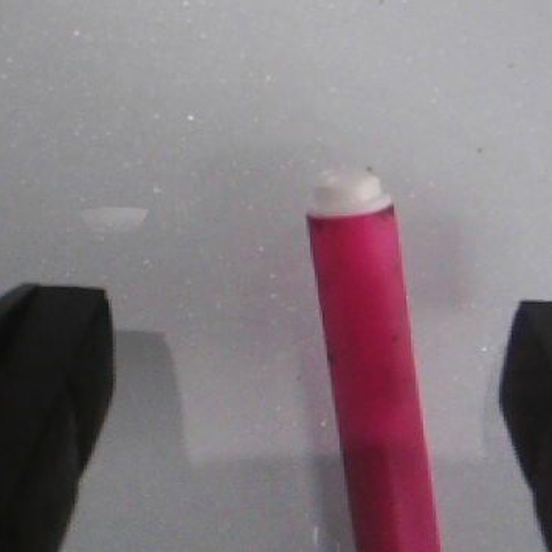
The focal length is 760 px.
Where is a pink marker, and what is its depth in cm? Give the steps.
Location: (351, 217)
Edge pixels: (333, 384), (414, 373)
Size in the image = sqrt((414 - 333)^2 + (384 - 373)^2) = 82 px
Physical size ≈ 1.5 cm
Distance = focal length * physical size / size in the image = 760 * 1.5 / 82 = 13.9 cm
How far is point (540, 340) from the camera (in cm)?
9.8
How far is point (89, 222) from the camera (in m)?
0.141
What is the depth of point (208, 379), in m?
0.144
